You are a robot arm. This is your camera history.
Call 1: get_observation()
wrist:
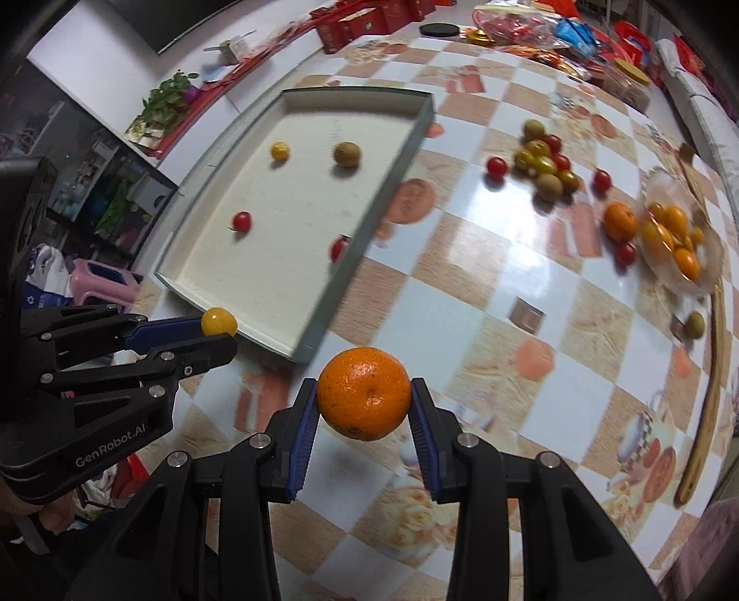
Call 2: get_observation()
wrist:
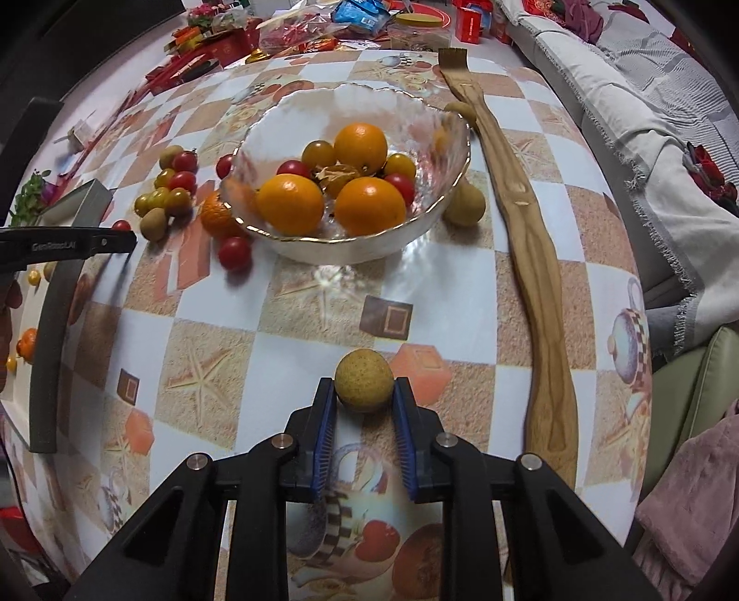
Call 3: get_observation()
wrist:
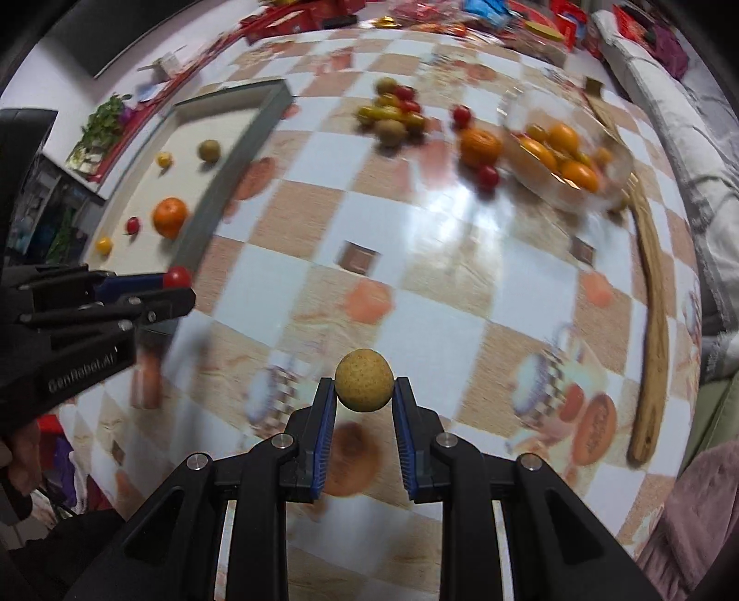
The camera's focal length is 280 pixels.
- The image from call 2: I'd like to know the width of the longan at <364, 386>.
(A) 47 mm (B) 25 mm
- B
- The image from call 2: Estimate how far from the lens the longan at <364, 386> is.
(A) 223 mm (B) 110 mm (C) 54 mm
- B
